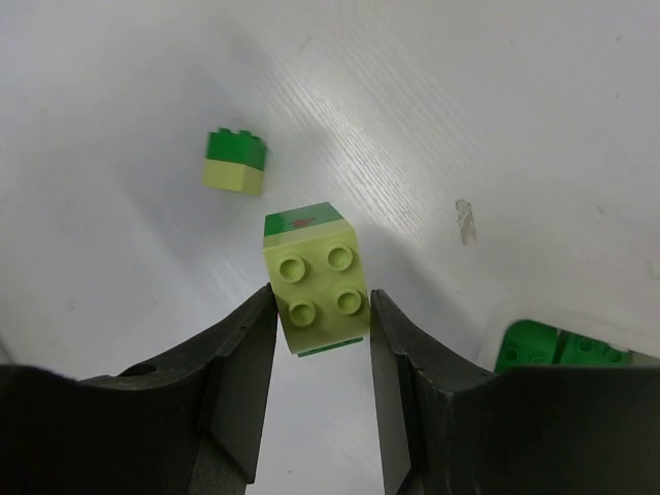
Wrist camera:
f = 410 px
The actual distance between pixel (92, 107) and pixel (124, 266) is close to 5 in.
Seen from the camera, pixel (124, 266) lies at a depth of 13 in.
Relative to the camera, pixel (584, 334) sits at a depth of 10 in.
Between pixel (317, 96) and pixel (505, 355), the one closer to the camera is pixel (505, 355).
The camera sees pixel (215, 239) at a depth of 13 in.
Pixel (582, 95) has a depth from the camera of 10 in.
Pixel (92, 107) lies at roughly 13 in from the camera.
